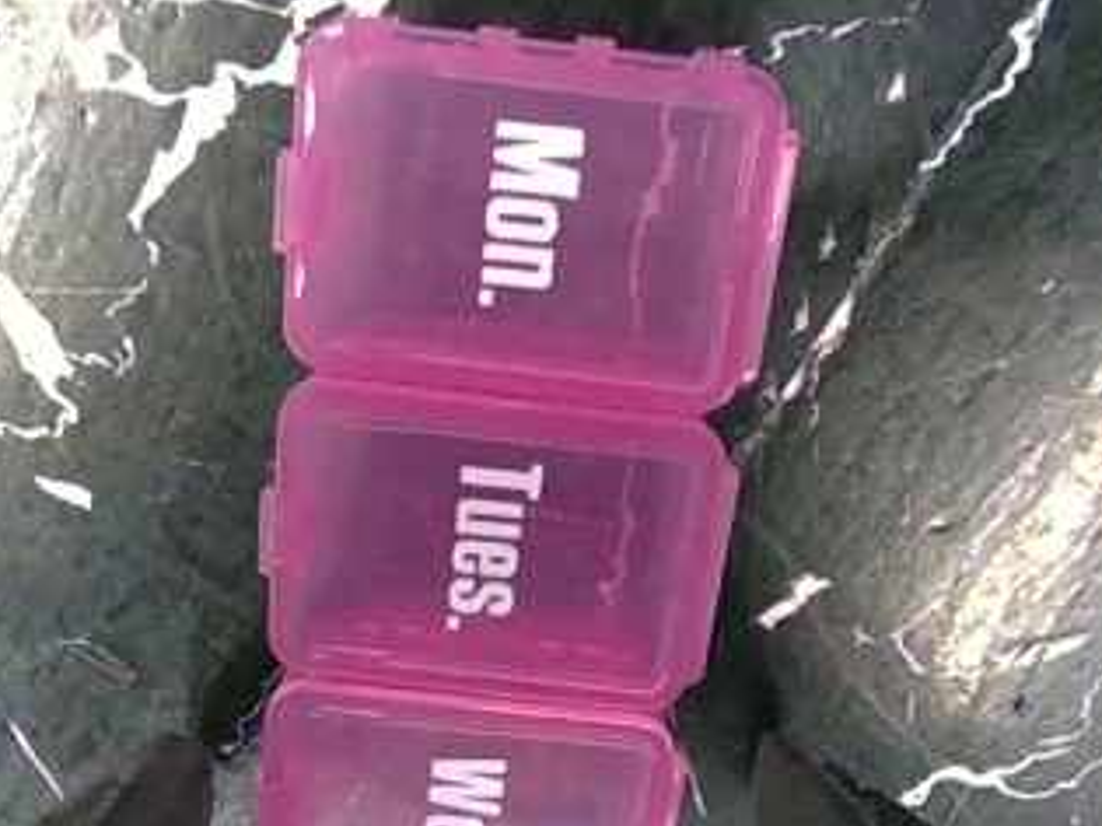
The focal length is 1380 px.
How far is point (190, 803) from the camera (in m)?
0.14
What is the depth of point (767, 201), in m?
0.11
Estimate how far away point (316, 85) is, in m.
0.11
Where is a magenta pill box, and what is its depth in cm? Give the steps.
Location: (526, 218)
Endpoints: (282, 188), (780, 242)
Apparent size = √((780 - 282)² + (242 - 188)²) = 501 px
Actual size ≈ 4.0 cm
Distance from the camera = focal length · actual size / apparent size = 1380 · 4.0 / 501 = 11.0 cm
